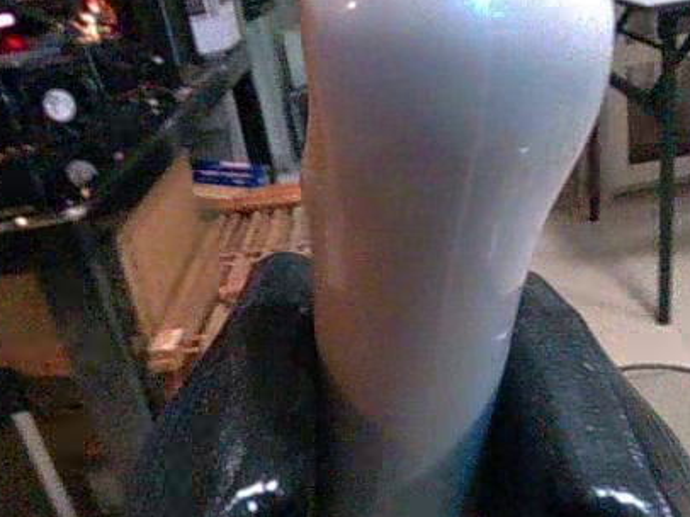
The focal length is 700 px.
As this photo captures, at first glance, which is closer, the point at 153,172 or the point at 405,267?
the point at 405,267

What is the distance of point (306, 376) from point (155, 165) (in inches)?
38.19

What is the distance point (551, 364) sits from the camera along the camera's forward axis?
0.069 metres

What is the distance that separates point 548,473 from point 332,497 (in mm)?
25

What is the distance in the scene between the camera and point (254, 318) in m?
0.071

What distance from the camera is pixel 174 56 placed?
1195 millimetres

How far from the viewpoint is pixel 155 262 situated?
0.967 m

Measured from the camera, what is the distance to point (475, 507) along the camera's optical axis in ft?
0.258

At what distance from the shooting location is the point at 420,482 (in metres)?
0.071

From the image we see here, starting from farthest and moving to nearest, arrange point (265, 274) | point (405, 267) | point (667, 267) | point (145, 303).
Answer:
point (667, 267) → point (145, 303) → point (265, 274) → point (405, 267)

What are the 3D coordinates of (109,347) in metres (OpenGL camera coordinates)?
(-0.273, -0.103, -0.805)

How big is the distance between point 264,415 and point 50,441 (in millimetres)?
1011

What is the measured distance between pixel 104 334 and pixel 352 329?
791 millimetres

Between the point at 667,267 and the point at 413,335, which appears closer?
the point at 413,335

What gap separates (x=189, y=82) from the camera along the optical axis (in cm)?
126.4

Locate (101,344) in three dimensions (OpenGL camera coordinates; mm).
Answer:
(-283, -99, -804)

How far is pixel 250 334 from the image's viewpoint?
0.069 m

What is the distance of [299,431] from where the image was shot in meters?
0.061

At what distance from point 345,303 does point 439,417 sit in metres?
0.015

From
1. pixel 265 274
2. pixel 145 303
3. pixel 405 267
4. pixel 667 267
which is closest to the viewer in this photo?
pixel 405 267

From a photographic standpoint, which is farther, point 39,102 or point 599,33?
point 39,102

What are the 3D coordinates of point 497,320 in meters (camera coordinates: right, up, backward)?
(0.013, -0.005, -0.062)

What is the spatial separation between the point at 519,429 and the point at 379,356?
1.6 centimetres
